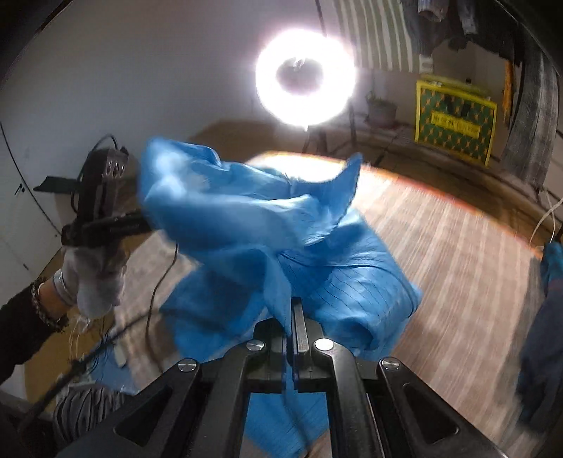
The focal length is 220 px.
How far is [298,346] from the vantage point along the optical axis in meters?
0.08

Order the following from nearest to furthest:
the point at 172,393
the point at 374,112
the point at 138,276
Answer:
the point at 172,393
the point at 138,276
the point at 374,112

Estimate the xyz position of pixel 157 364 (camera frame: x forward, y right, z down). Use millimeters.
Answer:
(241, -180, 176)

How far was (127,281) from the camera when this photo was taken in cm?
38.8

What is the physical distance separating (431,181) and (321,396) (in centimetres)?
102.6

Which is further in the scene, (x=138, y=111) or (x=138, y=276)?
(x=138, y=111)

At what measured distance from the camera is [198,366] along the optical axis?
0.06 metres

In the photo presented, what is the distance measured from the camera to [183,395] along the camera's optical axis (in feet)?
0.16

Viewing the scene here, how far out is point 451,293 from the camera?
196 mm

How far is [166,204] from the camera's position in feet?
0.38

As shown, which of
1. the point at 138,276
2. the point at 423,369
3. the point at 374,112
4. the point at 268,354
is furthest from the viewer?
the point at 374,112

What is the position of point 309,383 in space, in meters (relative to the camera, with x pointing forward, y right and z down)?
(0.064, 0.010, 0.049)

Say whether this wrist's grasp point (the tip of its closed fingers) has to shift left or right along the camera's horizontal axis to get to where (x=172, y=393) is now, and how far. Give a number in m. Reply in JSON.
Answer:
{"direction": "left", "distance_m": 0.034}

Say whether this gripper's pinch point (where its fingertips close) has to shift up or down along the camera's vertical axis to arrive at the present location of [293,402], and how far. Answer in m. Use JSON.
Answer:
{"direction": "down", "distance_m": 0.120}

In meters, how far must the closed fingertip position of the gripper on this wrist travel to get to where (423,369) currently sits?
0.17

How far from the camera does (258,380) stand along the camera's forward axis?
6.4 cm

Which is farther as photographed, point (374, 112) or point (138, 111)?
point (138, 111)

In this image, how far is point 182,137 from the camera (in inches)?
88.02

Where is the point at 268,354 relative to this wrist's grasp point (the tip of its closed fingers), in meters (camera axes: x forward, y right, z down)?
(-0.054, -0.006, 0.006)

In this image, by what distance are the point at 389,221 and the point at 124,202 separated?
217.0cm

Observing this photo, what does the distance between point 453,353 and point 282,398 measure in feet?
0.61

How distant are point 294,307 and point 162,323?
0.932 feet

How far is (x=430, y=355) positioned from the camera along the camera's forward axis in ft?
0.53

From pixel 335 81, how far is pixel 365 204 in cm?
44.6

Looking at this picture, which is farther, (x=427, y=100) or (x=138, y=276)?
(x=427, y=100)

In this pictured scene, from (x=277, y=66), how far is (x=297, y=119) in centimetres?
18.6

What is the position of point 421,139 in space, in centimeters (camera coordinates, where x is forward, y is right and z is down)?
(67.9, 57.2, -42.0)
